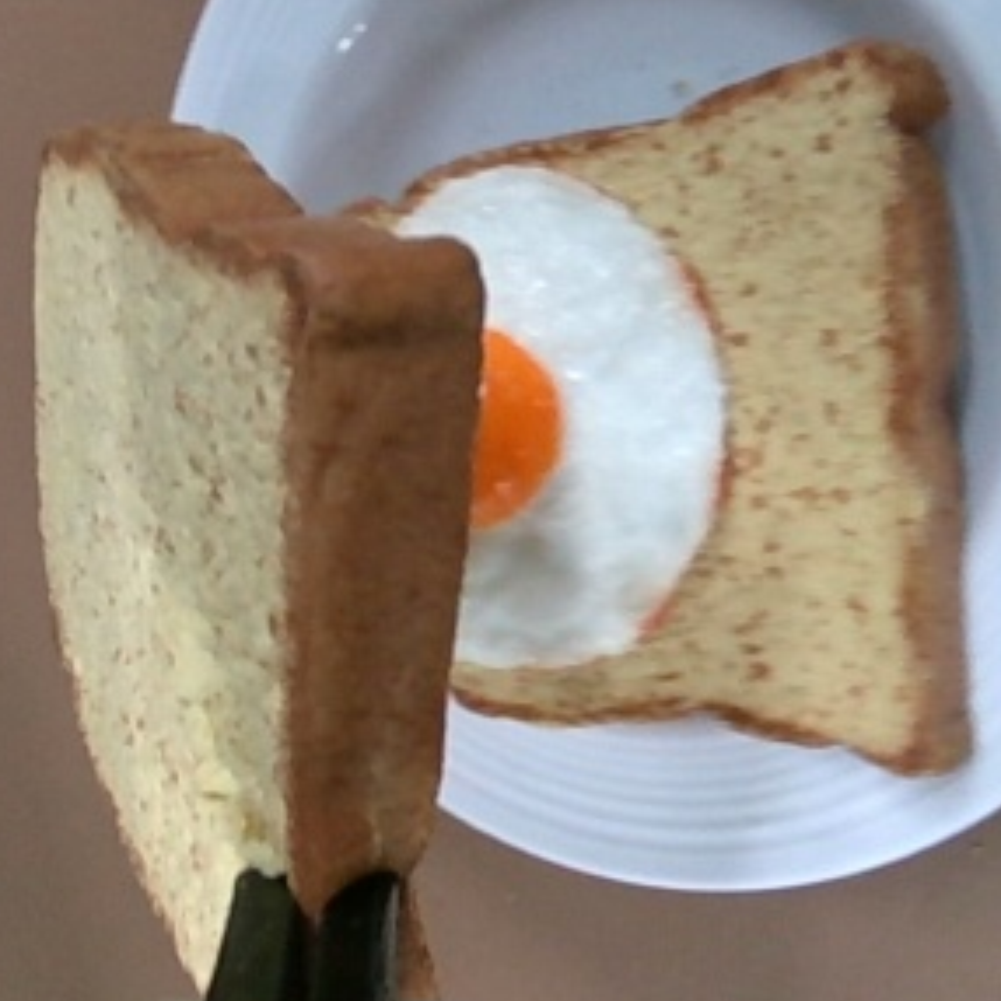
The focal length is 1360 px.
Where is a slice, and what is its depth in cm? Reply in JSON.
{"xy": [253, 369], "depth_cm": 13.8}
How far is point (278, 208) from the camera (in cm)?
16.3
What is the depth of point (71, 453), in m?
0.21
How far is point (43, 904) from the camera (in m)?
0.45
